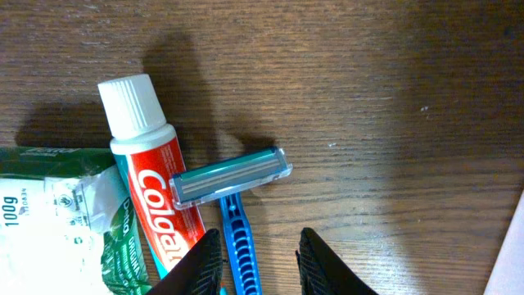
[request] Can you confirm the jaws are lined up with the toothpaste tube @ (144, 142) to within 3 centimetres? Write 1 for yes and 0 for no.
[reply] 0
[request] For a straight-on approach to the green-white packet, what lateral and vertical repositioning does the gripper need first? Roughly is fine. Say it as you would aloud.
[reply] Left by seven centimetres, down by zero centimetres.
